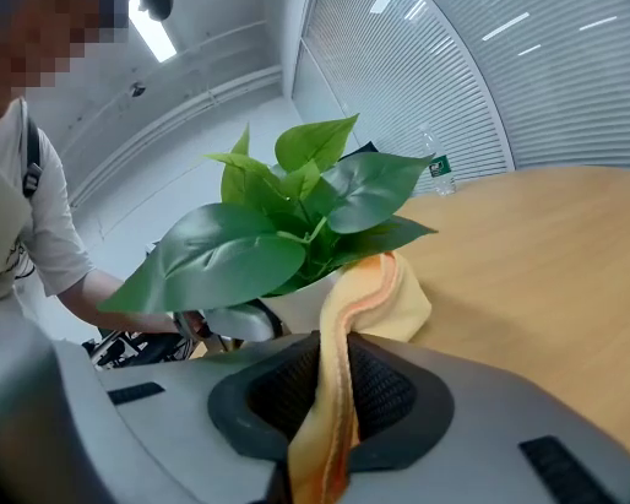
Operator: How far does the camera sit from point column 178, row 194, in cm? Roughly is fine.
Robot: 241
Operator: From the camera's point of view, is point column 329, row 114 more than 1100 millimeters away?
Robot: Yep
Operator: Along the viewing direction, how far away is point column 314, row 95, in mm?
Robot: 1555
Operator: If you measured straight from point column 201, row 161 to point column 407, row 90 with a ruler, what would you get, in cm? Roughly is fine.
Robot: 276
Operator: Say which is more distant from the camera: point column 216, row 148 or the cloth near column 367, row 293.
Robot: point column 216, row 148
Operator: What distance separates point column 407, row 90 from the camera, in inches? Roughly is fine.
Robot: 27
